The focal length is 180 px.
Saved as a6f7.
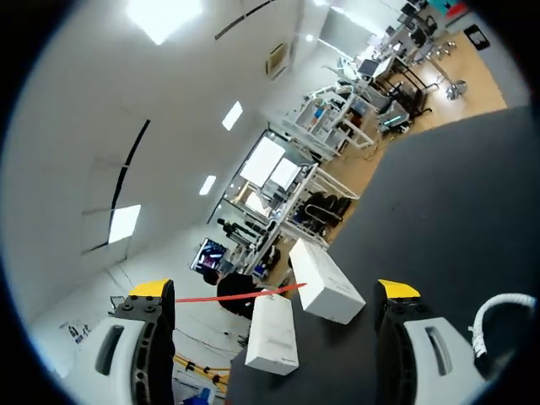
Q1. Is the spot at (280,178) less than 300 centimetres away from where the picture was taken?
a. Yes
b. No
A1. a

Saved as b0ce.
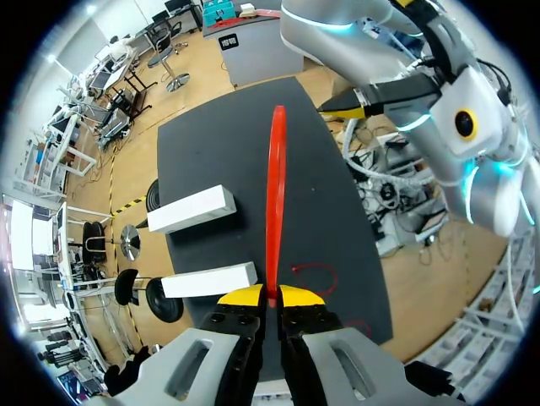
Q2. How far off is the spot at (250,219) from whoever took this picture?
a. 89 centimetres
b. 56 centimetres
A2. b

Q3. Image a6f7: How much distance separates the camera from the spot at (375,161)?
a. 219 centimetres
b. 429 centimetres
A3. a

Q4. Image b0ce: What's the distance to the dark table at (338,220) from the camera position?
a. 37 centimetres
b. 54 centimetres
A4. b

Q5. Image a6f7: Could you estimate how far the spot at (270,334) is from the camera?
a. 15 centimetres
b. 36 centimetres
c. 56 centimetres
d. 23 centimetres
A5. b

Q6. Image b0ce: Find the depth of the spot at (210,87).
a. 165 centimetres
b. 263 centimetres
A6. a

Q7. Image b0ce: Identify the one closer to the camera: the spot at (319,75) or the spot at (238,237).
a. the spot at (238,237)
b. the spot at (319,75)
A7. a

